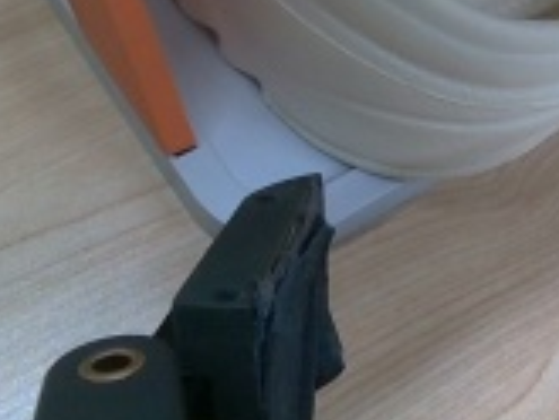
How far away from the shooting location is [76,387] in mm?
71

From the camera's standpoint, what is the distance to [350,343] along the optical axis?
0.163 meters

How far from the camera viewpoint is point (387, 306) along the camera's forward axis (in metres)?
0.167

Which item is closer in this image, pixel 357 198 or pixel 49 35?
pixel 357 198

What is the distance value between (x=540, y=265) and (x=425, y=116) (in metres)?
0.058

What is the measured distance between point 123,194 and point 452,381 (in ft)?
0.277

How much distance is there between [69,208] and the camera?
17.2 cm

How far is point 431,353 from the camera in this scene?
0.163 m

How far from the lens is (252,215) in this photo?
0.314 feet

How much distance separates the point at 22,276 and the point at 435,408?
0.300 feet

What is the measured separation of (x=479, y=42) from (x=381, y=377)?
0.076m

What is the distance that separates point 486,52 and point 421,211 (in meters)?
0.058

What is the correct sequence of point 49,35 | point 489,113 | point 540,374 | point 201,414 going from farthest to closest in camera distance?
point 49,35 → point 540,374 → point 489,113 → point 201,414

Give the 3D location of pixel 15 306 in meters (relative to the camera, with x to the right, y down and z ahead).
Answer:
(-0.052, 0.020, 0.163)

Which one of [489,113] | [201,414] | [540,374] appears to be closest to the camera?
[201,414]

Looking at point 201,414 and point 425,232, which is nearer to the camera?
point 201,414

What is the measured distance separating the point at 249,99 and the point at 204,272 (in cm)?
9.9

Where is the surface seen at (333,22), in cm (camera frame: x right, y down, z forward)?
(1.0, -3.5, 13.7)

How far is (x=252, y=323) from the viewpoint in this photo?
0.073m

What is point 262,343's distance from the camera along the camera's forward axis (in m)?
0.075

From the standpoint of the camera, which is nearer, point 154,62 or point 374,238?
point 154,62

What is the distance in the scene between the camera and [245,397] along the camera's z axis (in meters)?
0.075

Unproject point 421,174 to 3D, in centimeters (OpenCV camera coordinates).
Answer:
(3.1, -0.8, 15.8)
